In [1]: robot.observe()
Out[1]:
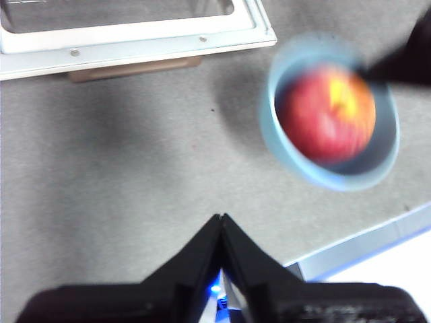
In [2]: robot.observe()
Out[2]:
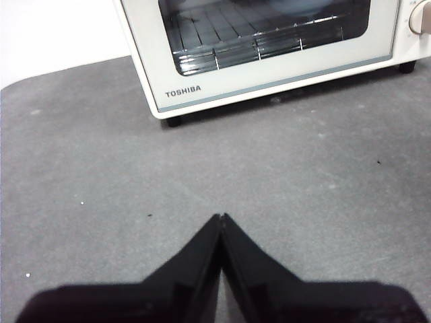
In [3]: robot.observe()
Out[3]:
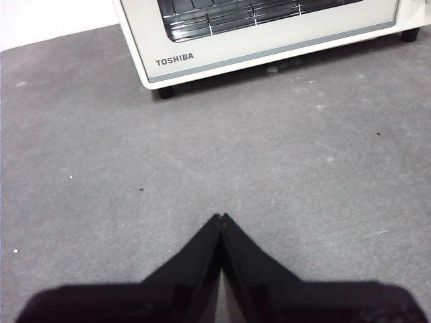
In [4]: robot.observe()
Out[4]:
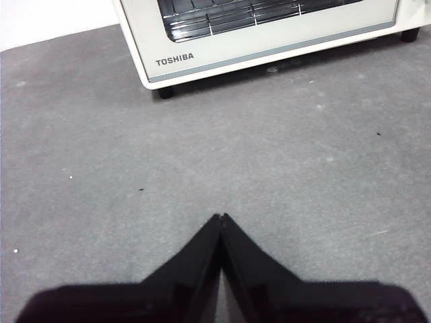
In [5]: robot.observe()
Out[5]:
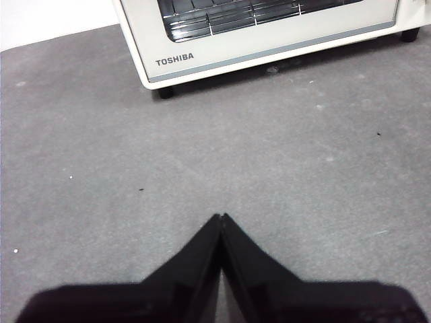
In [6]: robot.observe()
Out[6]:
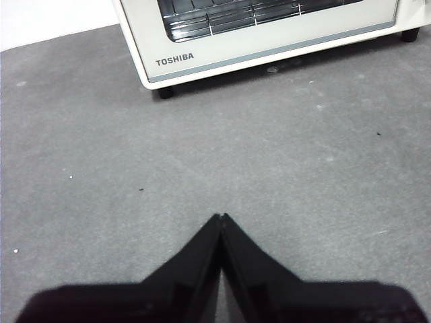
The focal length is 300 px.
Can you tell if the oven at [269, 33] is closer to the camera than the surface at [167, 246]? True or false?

False

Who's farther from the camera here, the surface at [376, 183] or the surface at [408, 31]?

The farther one is the surface at [408, 31].

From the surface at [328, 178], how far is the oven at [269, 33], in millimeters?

About 188 mm, straight-line.

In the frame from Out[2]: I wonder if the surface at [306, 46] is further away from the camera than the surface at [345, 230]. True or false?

True

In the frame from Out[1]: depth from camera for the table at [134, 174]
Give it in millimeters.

Around 301 mm.

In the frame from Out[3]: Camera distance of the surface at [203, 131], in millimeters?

The camera is 325 mm from the surface at [203, 131].

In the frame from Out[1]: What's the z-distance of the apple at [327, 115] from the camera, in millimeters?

Maybe 270 mm.

